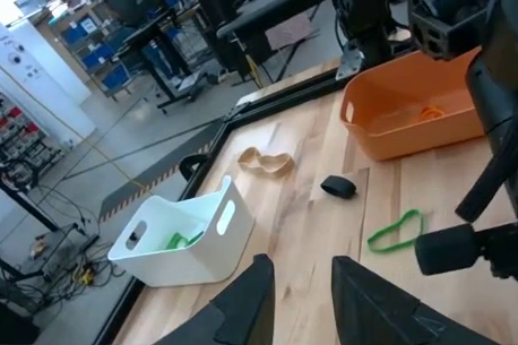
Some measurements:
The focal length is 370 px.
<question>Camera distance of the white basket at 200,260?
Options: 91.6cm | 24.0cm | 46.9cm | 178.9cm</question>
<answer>46.9cm</answer>
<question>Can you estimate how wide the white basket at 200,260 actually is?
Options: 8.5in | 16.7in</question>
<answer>8.5in</answer>
